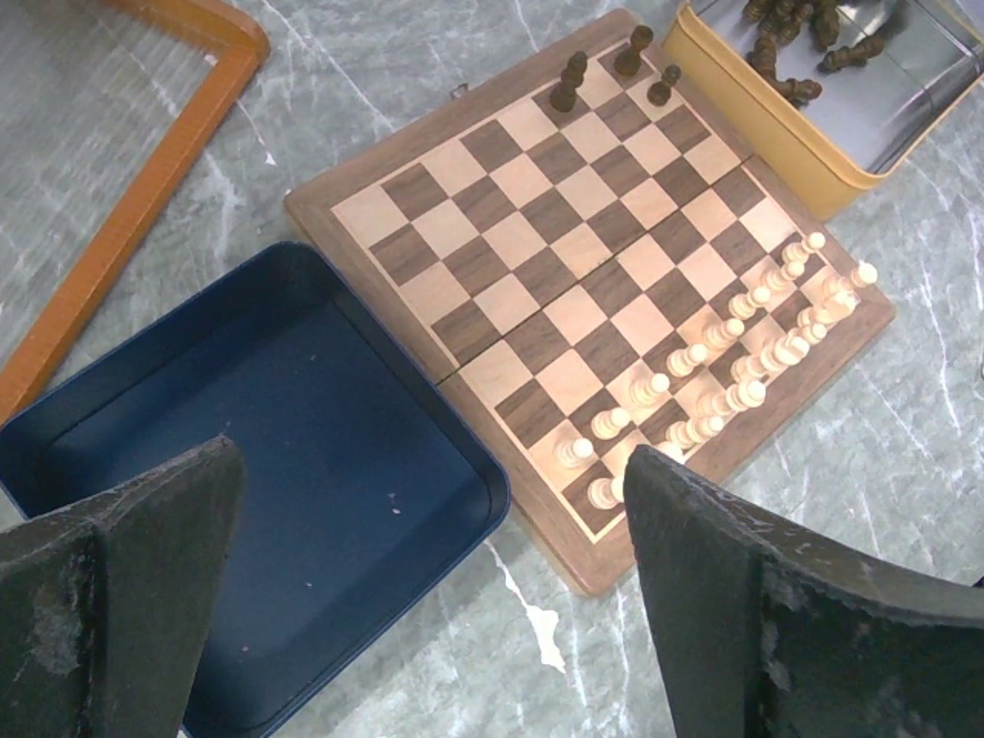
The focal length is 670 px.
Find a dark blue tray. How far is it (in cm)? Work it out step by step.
Pixel: (271, 368)
Edge pixels: (140, 332), (374, 638)
Size in pixels = sqrt((374 - 140)**2 + (638 - 332)**2) = 385 px
Real size ~ 19.8 cm
Distance = focal length * real size / size in pixels = 670 * 19.8 / 385 = 34.5 cm
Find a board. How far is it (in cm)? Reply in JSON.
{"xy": [548, 237], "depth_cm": 41.0}
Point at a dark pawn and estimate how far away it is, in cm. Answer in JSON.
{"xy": [643, 37], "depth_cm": 44.4}
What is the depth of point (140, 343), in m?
0.33
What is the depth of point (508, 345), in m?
0.39
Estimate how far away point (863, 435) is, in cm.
43.8
